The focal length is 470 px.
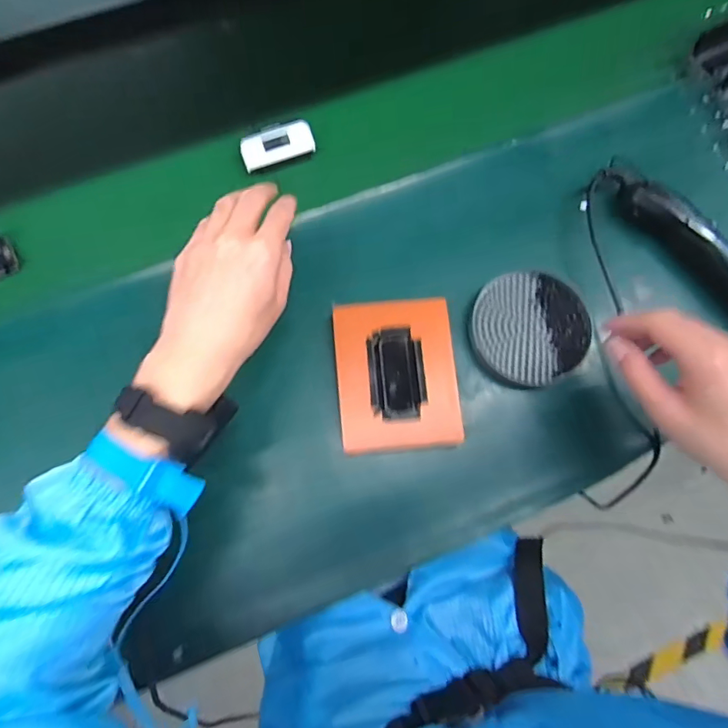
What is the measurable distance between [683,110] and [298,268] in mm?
467

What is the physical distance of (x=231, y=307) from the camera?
0.322 metres

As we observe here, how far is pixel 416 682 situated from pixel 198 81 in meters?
0.780

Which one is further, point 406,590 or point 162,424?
point 406,590

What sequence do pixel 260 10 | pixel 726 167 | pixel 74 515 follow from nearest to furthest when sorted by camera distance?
pixel 74 515 → pixel 726 167 → pixel 260 10

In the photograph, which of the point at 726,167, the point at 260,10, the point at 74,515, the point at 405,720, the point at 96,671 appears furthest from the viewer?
the point at 260,10

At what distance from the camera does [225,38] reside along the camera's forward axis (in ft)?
2.039

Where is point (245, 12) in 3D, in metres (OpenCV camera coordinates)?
(-0.153, -0.456, 0.608)

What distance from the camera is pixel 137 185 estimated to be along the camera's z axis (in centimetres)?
47.1

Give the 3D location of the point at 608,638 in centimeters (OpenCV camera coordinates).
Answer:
(56.2, 63.1, 107.8)

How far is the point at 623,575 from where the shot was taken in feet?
3.490

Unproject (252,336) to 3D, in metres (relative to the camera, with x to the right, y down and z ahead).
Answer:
(-0.079, -0.019, 0.334)

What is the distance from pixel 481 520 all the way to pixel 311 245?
0.307m

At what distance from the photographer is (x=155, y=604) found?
40.4 cm

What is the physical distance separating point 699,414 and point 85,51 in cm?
75.7

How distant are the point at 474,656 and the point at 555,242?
1.463 ft

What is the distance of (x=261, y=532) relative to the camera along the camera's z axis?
0.451 m

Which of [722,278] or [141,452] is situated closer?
[141,452]

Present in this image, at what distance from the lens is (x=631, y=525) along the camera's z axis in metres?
1.035

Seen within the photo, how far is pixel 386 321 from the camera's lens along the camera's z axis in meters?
0.446

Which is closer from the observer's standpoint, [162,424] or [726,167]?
[162,424]

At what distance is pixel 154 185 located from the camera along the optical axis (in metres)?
0.473

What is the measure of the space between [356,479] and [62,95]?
0.600 meters
